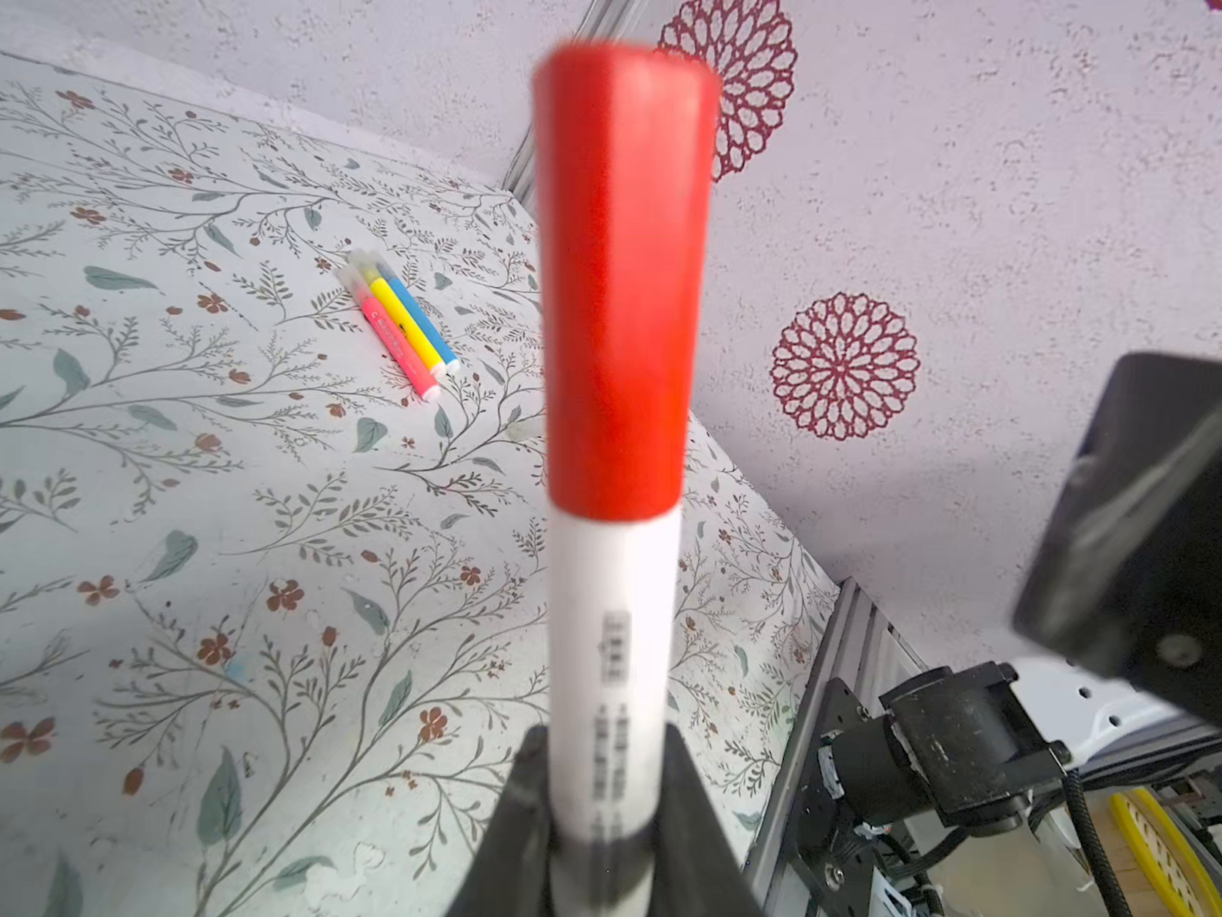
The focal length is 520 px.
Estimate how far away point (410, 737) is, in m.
0.257
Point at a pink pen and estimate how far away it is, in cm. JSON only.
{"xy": [385, 329], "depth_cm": 41.1}
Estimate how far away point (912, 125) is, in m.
0.560
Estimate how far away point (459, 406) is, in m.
0.424
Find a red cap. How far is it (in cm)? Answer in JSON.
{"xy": [622, 104], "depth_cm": 4.1}
